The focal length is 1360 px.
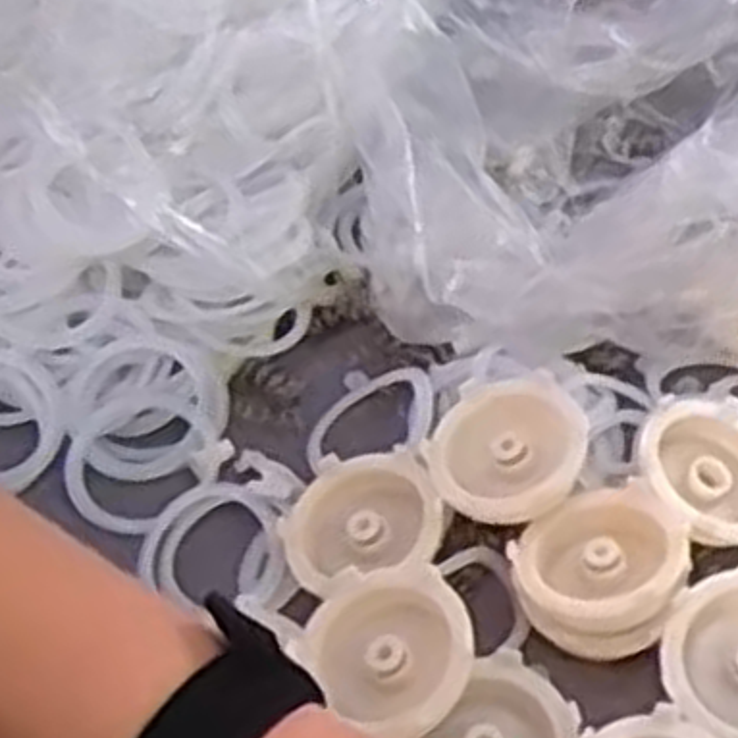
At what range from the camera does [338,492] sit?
475mm

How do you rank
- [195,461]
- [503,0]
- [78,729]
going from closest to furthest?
[78,729] → [195,461] → [503,0]

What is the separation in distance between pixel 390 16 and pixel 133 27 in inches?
4.03

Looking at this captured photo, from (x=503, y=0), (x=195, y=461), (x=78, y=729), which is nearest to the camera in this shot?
(x=78, y=729)

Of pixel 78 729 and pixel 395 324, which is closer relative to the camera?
pixel 78 729

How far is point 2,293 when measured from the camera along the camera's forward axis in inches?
20.69

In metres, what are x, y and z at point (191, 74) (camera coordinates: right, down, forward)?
(-0.071, -0.117, 0.537)

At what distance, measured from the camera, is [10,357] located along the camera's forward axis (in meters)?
0.52

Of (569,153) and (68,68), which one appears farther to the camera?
(569,153)

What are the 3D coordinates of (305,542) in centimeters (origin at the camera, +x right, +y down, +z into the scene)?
(-2.1, 5.8, 47.2)

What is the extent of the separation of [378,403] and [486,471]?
75 millimetres

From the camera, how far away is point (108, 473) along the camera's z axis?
20.02 inches

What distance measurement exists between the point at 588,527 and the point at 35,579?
20.8 centimetres

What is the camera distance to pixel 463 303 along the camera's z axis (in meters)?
0.48

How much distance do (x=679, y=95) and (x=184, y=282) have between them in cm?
25.2

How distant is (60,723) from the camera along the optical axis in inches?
11.26

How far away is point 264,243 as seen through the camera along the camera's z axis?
20.82 inches

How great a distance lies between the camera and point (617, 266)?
478 mm

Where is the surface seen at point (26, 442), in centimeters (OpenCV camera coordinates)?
(-12.7, 2.6, 51.6)

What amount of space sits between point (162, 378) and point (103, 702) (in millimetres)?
241

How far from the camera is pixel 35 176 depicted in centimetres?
53.2

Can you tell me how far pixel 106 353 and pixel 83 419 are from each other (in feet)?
0.09

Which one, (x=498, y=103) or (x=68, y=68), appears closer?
(x=68, y=68)
